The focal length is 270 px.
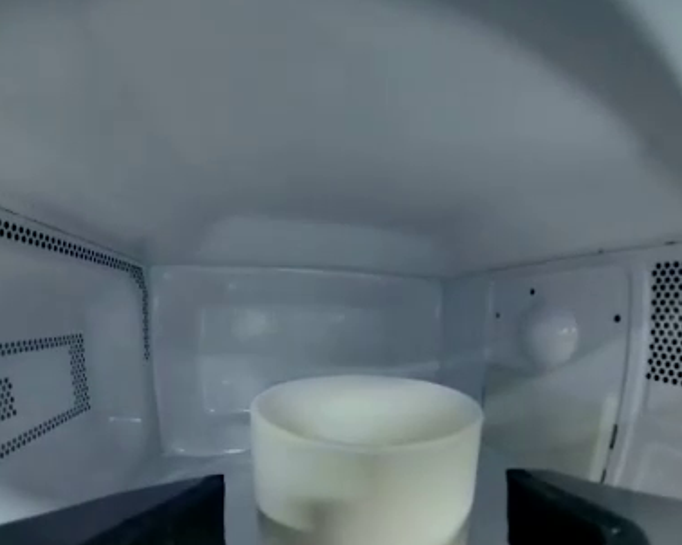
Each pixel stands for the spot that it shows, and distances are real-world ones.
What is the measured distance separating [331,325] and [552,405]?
199 millimetres

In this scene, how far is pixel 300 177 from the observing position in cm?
12.6

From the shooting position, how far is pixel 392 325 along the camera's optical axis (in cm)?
27.1

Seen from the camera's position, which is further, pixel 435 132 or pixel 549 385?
pixel 549 385

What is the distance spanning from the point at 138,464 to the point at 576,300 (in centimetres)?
34.9

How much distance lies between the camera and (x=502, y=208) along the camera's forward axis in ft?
0.409

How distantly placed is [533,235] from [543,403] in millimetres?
109

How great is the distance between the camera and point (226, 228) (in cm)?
17.9

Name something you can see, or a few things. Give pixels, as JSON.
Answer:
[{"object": "frosted white cup", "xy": [363, 508]}]

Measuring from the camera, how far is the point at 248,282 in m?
0.251

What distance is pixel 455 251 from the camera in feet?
0.641

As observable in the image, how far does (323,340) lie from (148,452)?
0.645 feet

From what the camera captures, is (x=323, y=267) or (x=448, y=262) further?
(x=323, y=267)

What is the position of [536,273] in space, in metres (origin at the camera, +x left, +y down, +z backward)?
(-0.134, -0.005, -0.163)

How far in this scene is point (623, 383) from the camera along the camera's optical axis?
8.8 cm

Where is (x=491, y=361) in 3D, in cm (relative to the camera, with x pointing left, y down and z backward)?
(-12.3, 6.9, -19.3)

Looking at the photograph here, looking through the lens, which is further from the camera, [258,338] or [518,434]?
[258,338]

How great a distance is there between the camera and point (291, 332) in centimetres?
25.4
